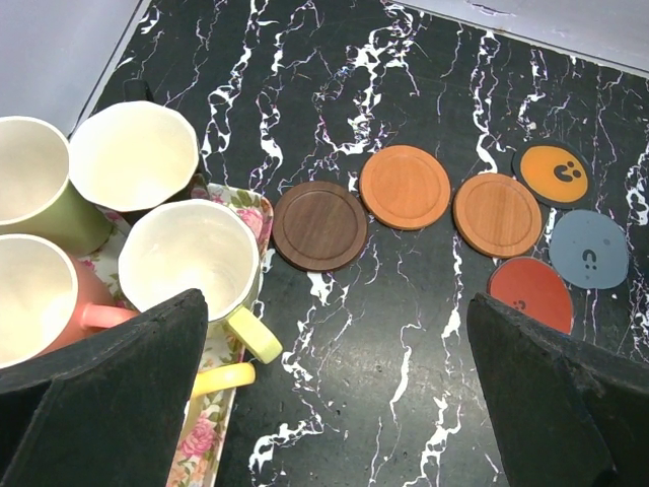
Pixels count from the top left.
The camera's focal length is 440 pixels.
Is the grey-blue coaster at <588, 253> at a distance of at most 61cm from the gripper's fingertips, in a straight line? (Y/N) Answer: Y
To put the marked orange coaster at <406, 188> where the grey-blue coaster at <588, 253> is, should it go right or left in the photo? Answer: Right
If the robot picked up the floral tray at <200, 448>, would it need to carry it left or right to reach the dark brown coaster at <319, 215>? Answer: Right
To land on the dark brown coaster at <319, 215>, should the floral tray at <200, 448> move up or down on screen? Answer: Up
